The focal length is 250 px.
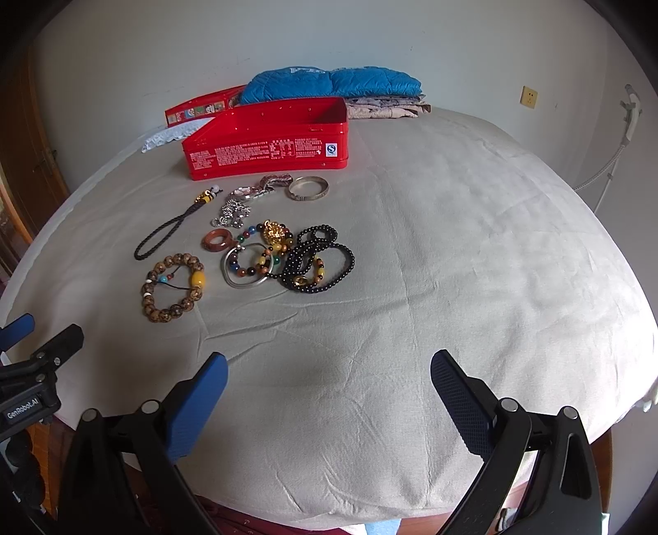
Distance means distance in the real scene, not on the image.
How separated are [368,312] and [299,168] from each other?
24.2cm

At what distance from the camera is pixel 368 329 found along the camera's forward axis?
174mm

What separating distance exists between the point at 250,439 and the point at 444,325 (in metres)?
0.16

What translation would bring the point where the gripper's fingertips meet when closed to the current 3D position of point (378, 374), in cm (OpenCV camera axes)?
(3.1, 2.4, 2.3)

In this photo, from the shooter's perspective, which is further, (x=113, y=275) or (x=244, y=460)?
(x=113, y=275)

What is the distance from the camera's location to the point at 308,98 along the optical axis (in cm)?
42.3

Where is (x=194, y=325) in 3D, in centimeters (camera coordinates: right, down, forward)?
(-10.5, 3.5, 17.5)

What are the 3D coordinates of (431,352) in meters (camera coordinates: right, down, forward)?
(0.071, 0.050, 0.161)

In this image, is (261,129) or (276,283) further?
(261,129)

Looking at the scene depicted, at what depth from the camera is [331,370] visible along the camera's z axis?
155 millimetres

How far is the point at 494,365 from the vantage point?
15.2 cm

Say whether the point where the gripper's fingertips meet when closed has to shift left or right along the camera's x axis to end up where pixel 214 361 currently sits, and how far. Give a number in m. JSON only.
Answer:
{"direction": "left", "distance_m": 0.050}

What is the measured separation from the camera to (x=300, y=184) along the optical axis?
302 mm

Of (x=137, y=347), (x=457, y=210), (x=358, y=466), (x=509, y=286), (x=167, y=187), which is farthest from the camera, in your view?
(x=167, y=187)

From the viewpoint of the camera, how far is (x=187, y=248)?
23.2 centimetres

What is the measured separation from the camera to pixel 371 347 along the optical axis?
0.17m

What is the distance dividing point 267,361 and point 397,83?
664mm

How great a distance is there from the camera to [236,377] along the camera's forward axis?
151 millimetres

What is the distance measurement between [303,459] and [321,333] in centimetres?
8.6

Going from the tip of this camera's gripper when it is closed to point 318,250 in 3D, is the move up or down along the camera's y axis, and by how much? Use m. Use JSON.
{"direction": "up", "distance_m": 0.063}

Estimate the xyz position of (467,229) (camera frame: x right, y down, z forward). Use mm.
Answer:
(152, -57, 245)

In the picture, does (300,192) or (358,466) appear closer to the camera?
(358,466)

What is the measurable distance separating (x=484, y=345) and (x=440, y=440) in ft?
0.26

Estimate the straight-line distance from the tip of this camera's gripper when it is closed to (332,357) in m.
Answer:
0.04

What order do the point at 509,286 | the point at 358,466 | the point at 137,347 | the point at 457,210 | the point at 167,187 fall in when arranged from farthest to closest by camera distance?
1. the point at 167,187
2. the point at 457,210
3. the point at 509,286
4. the point at 137,347
5. the point at 358,466

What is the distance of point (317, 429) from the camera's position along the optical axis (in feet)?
0.43

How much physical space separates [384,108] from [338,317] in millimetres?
562
